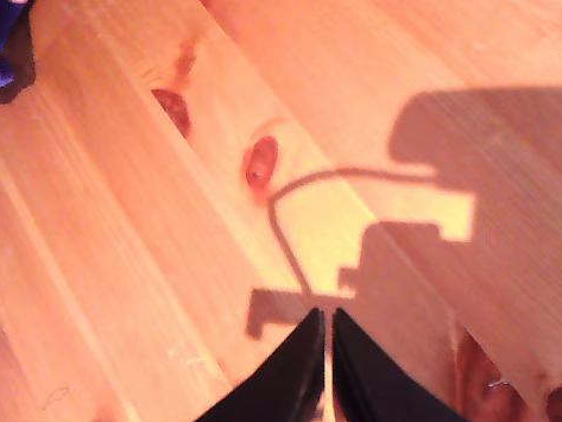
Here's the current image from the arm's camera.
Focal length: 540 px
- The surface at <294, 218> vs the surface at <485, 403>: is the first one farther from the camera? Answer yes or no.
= Yes.
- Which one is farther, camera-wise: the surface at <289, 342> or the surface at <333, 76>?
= surface at <333, 76>
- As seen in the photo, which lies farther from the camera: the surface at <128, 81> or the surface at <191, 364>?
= surface at <128, 81>
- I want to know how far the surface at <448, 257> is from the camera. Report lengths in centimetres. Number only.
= 20.1
